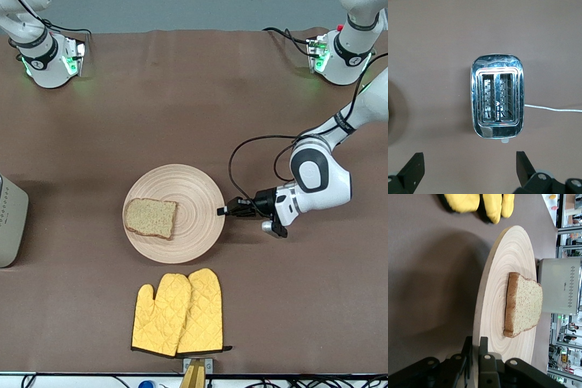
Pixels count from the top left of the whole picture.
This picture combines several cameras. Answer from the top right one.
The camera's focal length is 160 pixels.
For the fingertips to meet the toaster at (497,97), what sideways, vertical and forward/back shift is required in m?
0.063 metres to the right, 0.026 metres up, 0.295 metres forward
